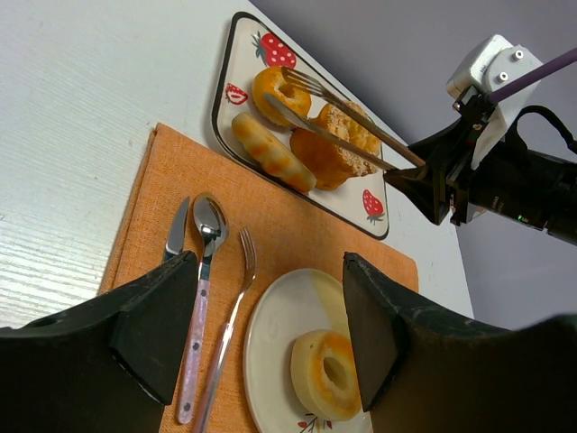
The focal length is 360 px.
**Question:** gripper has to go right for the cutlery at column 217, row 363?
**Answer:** No

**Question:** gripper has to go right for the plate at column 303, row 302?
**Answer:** Yes

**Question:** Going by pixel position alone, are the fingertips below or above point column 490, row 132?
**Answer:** In the 2D image, the fingertips are below point column 490, row 132.

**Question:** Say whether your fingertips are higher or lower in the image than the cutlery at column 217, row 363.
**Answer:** In the image, the fingertips appear higher than the cutlery at column 217, row 363.

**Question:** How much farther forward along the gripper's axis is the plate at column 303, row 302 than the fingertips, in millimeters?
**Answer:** Counting only the direction the gripper points, the plate at column 303, row 302 is ahead of the jaw tips by 102 mm.

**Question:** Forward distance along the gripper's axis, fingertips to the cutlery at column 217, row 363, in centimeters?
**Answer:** Depth-wise, along the approach, the cutlery at column 217, row 363 lies in front of the fingers by 1.6 cm.

